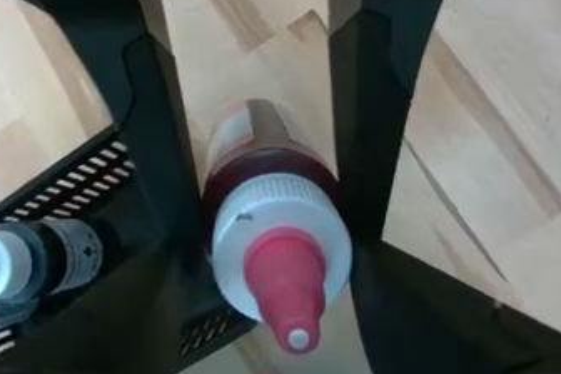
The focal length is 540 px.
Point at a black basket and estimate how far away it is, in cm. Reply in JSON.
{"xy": [85, 189], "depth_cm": 28.8}
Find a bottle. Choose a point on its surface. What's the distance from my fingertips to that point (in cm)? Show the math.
Where the fingertips would meet: at (271, 255), depth ≈ 11.0 cm
Bottle: at (281, 237), depth ≈ 9.6 cm
Ahead = object depth − fingertip depth = 9.6 − 11.0 = -1.4 cm
Right of the fingertips ≈ 0.0 cm
Down from the fingertips ≈ -0.5 cm
Total distance = √(ahead² + right² + down²) = √((-1.4)² + 0.0² + (-0.5)²) = 1.5 cm
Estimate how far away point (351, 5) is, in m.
0.103
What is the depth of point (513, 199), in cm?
25.9
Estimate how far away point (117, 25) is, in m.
0.100
